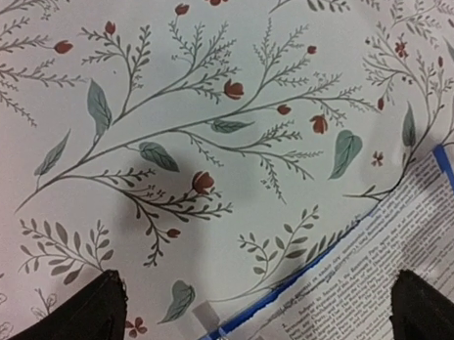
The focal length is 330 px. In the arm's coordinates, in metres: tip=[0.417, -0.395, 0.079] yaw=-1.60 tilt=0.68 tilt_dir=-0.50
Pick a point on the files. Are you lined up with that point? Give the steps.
Files: at (406, 257)
Going straight down, the gripper lands at: (205, 245)
Offset right in the picture ≈ 0.141 m
Offset up in the picture ≈ -0.024 m
Picture right, in the arm's axes = (cos(yaw), sin(yaw)) = (cos(-1.60), sin(-1.60)) = (-0.029, -1.000)
Picture up, in the arm's axes = (-sin(yaw), cos(yaw)) = (1.000, -0.029)
Move = offset right · picture right + offset up · picture up = 0.141 · (-0.029, -1.000) + (-0.024) · (1.000, -0.029) = (-0.028, -0.140) m
Goal = tip + move = (0.417, -0.395) + (-0.028, -0.140) = (0.389, -0.535) m
Distance to move = √((-0.028)² + (-0.140)²) = 0.143 m
Lined up (within 0.02 m)? 0.143 ≥ 0.02, so no
